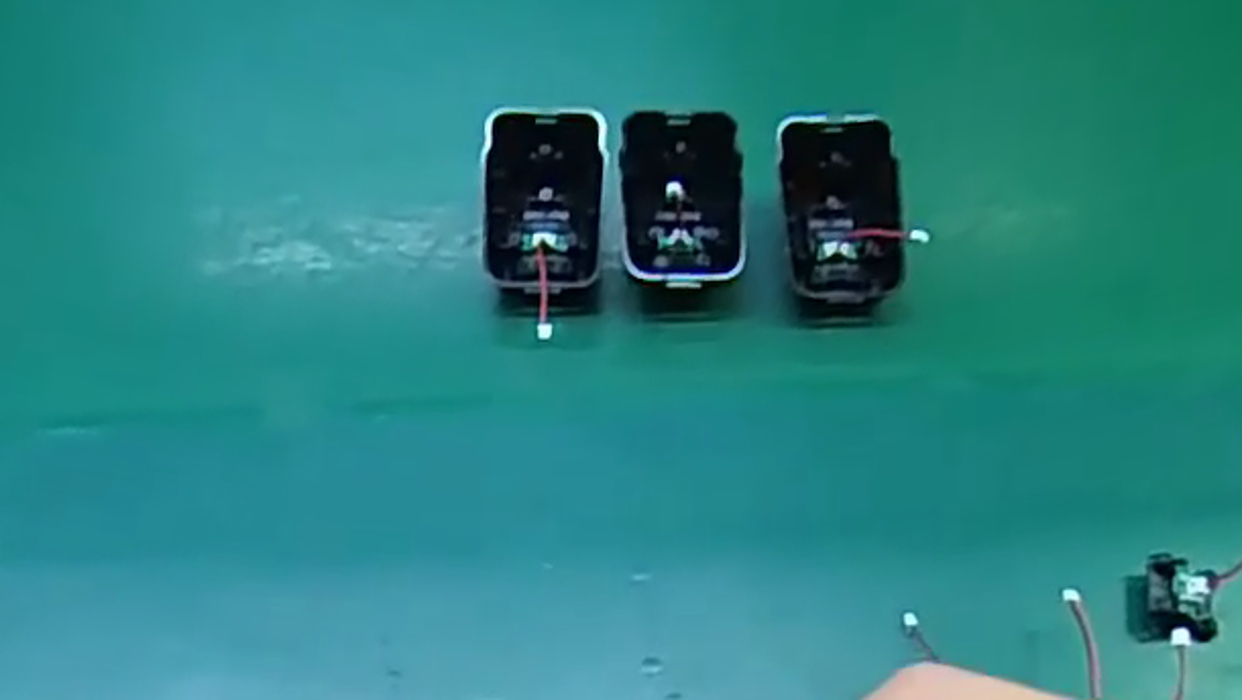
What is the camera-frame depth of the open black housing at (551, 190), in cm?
48.1
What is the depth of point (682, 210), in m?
0.471
